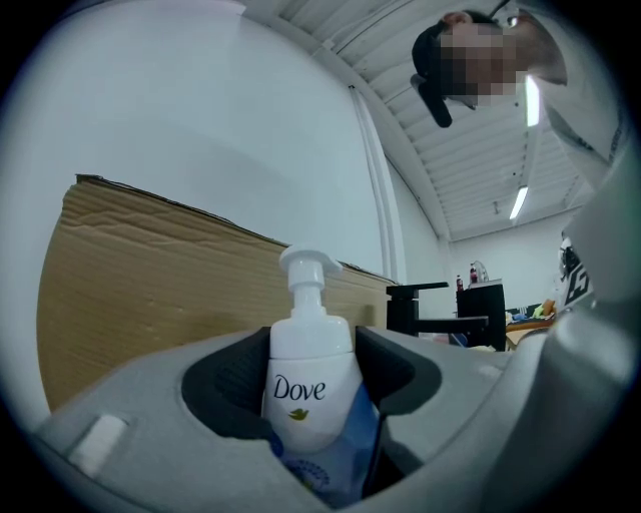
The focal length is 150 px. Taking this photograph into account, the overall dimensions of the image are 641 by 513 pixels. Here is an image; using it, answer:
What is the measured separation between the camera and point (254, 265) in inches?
6.00

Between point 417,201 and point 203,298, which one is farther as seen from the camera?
point 417,201

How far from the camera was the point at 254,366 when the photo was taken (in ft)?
0.21

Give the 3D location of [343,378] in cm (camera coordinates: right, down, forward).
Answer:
(1.2, 6.3, 6.5)

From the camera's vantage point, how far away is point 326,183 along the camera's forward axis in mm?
319

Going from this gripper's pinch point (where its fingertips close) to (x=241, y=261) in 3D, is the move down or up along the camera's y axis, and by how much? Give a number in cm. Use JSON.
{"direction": "up", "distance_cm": 4.8}

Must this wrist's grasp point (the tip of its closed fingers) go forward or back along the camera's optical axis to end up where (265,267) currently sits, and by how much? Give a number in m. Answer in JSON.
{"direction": "forward", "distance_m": 0.050}

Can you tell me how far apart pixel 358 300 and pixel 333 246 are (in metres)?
0.11

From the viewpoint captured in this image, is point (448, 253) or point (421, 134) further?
point (448, 253)

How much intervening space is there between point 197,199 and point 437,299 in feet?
8.53

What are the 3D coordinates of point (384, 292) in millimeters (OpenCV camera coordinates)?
(142, 79, 312)

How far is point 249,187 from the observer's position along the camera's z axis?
0.20m

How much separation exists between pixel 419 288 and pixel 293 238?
8.32 inches

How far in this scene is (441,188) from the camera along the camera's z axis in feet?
7.33

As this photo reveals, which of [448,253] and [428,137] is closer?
[428,137]

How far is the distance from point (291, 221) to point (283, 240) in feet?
0.12

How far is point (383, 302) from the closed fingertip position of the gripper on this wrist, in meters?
0.23

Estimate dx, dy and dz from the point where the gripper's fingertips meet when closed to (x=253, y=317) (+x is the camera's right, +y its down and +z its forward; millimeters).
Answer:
(-73, 8, 29)

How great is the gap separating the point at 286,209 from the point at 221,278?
0.15 meters

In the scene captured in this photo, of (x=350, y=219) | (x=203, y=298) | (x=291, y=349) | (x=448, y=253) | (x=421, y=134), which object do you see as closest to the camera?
(x=291, y=349)

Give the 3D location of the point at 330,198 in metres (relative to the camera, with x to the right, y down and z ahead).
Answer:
(0.023, -0.124, 0.315)

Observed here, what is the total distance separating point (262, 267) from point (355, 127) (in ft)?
2.61

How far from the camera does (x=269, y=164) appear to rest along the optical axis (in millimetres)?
228

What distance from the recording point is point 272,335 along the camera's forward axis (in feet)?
0.26

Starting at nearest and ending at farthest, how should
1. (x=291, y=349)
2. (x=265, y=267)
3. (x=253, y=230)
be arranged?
1. (x=291, y=349)
2. (x=265, y=267)
3. (x=253, y=230)

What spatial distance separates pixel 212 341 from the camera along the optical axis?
60 millimetres

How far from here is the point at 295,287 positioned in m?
0.09
